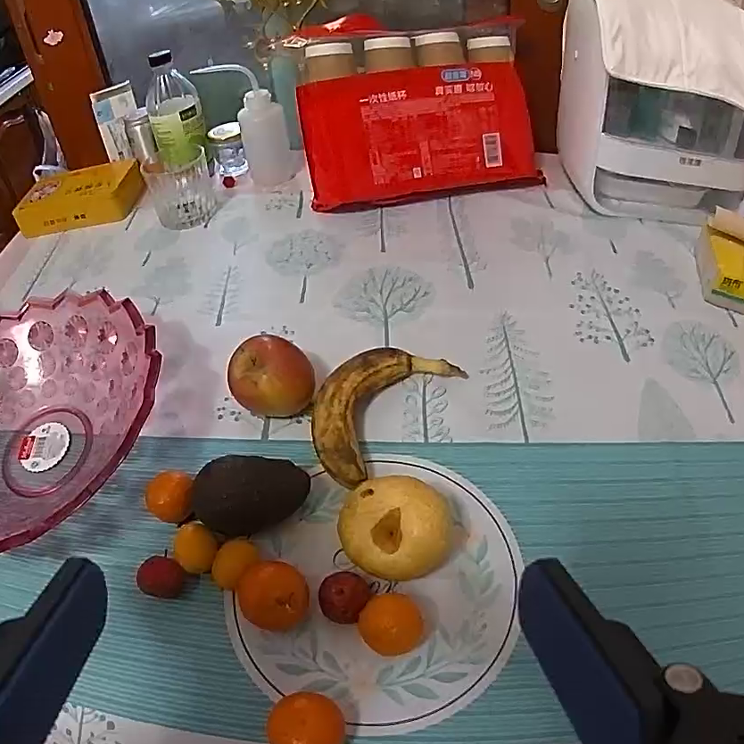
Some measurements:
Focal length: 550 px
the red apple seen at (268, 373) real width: 2.7 inches
